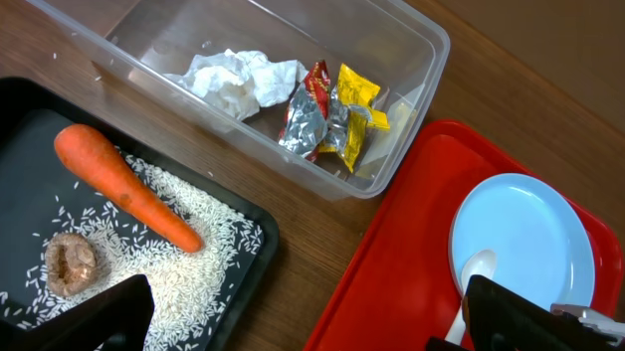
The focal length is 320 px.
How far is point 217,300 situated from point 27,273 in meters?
0.157

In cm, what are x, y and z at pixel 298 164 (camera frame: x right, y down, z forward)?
(-1.1, -0.9, 25.4)

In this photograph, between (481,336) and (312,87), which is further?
(312,87)

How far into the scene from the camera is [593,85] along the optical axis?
462 mm

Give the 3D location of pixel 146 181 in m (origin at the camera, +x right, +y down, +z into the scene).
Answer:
(-0.156, 0.006, 0.302)

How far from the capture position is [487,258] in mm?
323

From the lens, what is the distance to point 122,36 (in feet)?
1.088

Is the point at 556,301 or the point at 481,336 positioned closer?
the point at 481,336

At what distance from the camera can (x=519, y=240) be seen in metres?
0.375

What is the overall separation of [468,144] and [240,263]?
0.968 ft

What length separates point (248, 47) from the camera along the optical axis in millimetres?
358

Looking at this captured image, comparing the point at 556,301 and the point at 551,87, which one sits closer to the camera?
the point at 556,301

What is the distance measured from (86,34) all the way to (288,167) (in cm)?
17.9

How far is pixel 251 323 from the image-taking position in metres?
0.297

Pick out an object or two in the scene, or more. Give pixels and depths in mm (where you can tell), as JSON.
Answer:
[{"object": "food scrap", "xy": [69, 265], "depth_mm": 256}, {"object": "black tray", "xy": [21, 107], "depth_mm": 287}, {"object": "clear tub", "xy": [410, 116]}, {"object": "carrot", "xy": [126, 187], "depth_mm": 271}]

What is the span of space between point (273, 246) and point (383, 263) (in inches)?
4.73

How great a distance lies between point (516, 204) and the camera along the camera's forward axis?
38.4 centimetres

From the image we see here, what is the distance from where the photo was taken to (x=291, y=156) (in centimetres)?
24.9
